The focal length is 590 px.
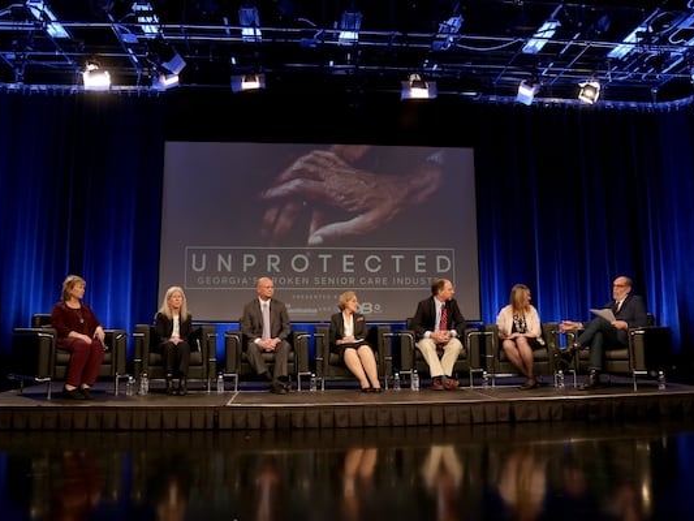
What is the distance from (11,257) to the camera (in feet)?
21.7

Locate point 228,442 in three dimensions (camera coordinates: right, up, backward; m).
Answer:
(-0.67, -1.02, -3.29)

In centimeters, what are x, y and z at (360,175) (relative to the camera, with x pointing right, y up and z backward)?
(15, 100, -688)

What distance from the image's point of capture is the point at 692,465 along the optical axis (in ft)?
8.23

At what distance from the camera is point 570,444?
305cm

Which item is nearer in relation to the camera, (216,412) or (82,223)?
(216,412)

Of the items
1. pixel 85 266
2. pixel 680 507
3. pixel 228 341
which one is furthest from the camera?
pixel 85 266

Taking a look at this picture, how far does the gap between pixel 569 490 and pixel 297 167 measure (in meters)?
5.28

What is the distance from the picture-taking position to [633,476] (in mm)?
2337

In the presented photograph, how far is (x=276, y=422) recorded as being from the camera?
12.4 feet

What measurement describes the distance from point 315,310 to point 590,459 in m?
4.16

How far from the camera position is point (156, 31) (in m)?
6.18

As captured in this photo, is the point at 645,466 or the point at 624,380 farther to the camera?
the point at 624,380

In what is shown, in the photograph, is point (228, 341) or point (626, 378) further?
point (626, 378)

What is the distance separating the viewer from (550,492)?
210 cm

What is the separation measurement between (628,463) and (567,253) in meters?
5.01

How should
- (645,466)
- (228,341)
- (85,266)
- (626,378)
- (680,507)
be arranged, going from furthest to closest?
1. (85,266)
2. (626,378)
3. (228,341)
4. (645,466)
5. (680,507)

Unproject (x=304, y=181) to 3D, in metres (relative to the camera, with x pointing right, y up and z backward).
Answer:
(-0.50, 0.92, -6.82)

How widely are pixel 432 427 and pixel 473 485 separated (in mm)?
1574

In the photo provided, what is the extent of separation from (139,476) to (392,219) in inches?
188

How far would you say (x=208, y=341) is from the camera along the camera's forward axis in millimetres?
4694

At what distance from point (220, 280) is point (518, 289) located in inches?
129

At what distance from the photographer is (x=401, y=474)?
2415 mm
